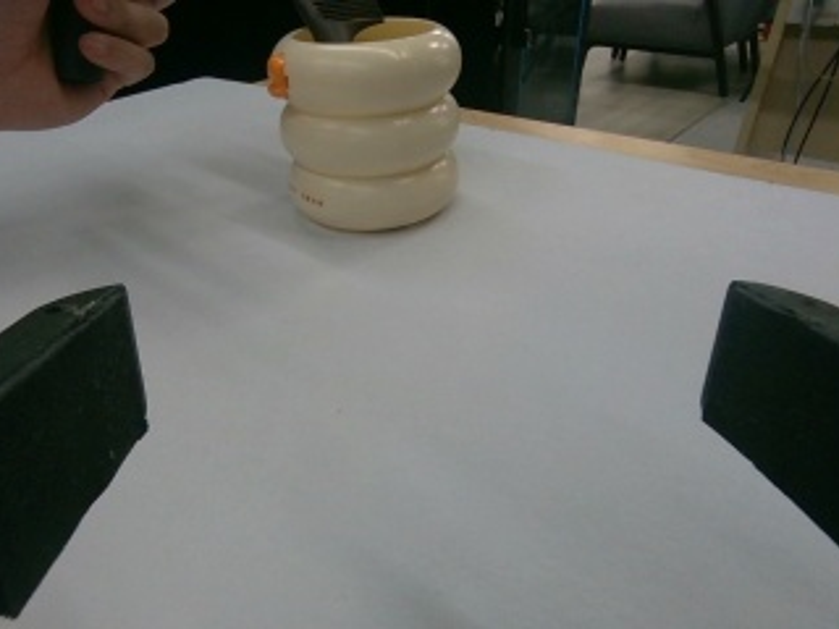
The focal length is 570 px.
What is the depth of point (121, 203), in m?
0.384
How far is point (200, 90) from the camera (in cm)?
64.8
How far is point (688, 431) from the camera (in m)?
0.192
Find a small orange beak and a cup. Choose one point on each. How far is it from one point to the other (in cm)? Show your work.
Small orange beak: at (276, 64), depth ≈ 29.0 cm
Cup: at (368, 124), depth ≈ 28.8 cm
Gap across the image ≈ 5.7 cm
Depth gap = 29.0 − 28.8 = 0.2 cm
Straight-line distance = √(gap across the image² + depth gap²) = √(5.7² + 0.2²) = 5.7 cm
